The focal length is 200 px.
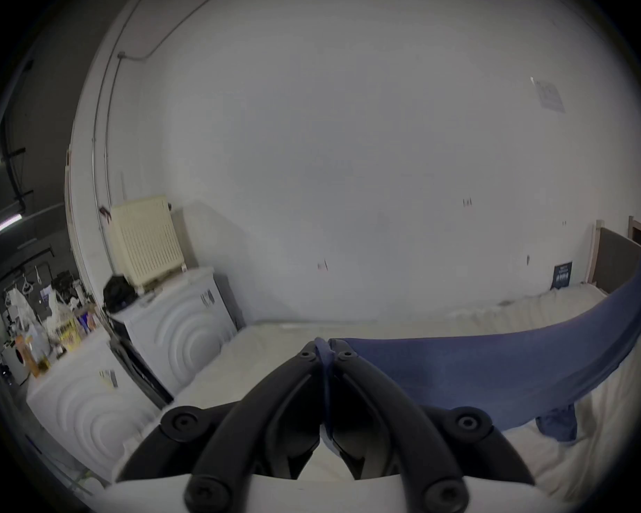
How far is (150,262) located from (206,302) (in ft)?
1.30

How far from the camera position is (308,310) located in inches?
40.67

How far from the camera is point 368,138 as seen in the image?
65.5cm

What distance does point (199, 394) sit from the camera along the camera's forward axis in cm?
52.3

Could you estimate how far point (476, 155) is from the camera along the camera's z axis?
53.6 cm

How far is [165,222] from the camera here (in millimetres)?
927

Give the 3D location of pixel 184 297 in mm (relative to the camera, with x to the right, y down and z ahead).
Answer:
(-643, 193, 784)

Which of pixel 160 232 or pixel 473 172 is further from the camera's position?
pixel 160 232

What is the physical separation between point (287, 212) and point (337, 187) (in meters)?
0.25

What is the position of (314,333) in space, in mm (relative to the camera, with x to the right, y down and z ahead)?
(-25, 326, 802)

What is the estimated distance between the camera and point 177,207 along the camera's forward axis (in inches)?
44.61

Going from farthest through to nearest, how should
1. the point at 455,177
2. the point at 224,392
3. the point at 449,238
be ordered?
the point at 449,238 > the point at 455,177 > the point at 224,392

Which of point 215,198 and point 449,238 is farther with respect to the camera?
point 215,198

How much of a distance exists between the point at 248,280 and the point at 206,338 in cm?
41.1

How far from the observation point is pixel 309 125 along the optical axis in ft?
2.30

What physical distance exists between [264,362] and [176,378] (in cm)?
46.2

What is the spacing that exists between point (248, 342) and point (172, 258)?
67.2 centimetres

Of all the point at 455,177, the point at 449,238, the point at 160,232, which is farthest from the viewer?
the point at 160,232

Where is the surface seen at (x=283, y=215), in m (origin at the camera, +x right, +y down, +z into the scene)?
(-0.169, -0.187, 0.882)

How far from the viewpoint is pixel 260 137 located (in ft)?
2.56

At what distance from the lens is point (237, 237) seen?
1.02 meters

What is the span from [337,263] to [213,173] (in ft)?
2.72

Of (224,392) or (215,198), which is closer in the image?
(224,392)
